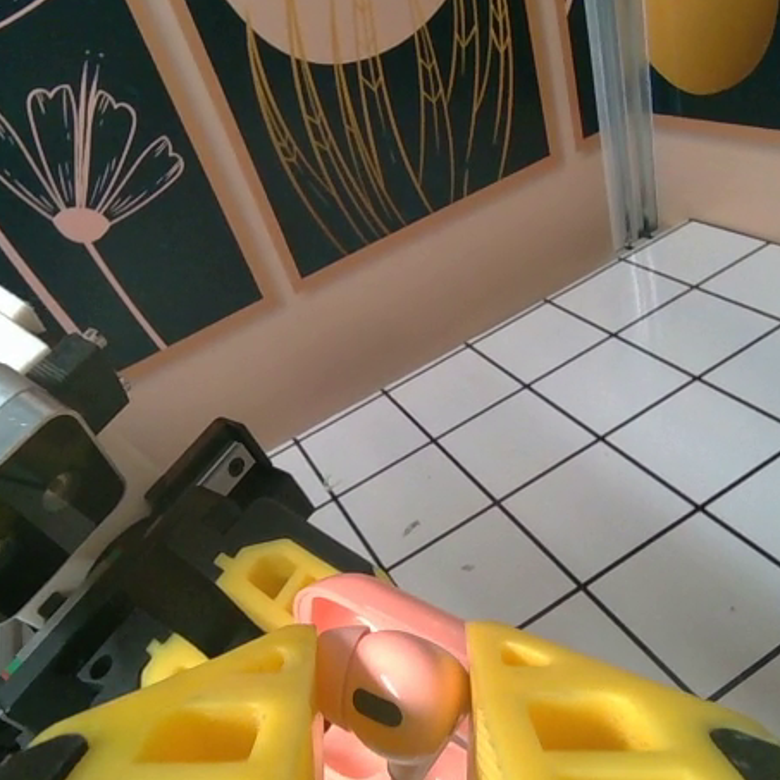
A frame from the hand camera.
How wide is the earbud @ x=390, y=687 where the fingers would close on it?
0.8 in
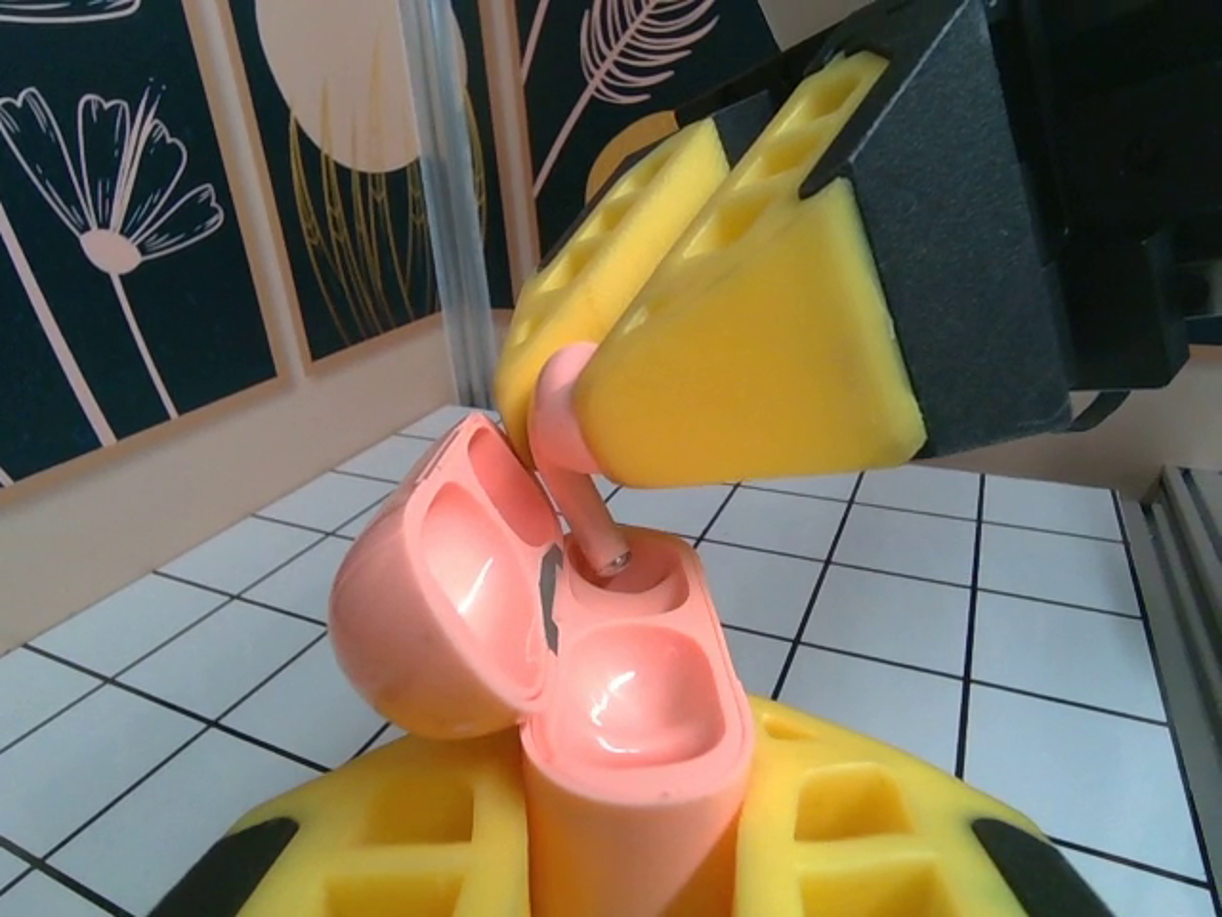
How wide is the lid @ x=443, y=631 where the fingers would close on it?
0.9 in
